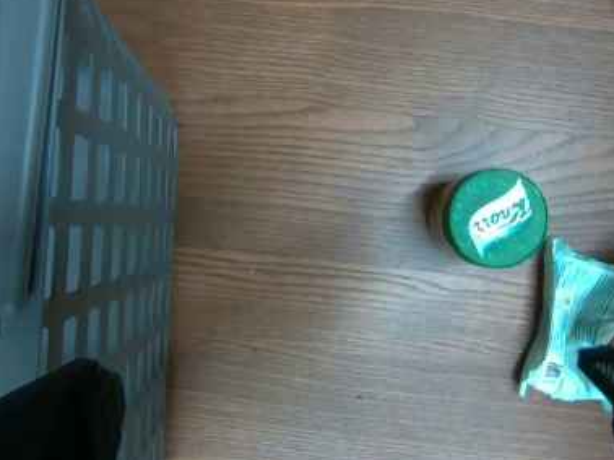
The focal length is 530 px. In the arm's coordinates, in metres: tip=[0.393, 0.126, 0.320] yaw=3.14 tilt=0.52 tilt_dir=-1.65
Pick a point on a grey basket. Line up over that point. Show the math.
Grey basket: pixel (8, 127)
Going straight down, the gripper lands at: (342, 272)
Gap right in the image: about -0.097 m
Gap up in the image: about 0.058 m
Image right, in the arm's axes = (cos(yaw), sin(yaw)) = (cos(3.14), sin(3.14)) = (-1.000, 0.002)
Image up, in the arm's axes = (-sin(yaw), cos(yaw)) = (-0.002, -1.000)
Move = gap right * image right + gap up * image up = -0.097 * (-1.000, 0.002) + 0.058 * (-0.002, -1.000) = (0.097, -0.058) m
Target = tip + move = (0.393, 0.126) + (0.097, -0.058) = (0.490, 0.068) m
Distance to move = sqrt(0.097^2 + (-0.058)^2) = 0.113 m
Already lined up (within 0.02 m)? 0.113 >= 0.02, so no
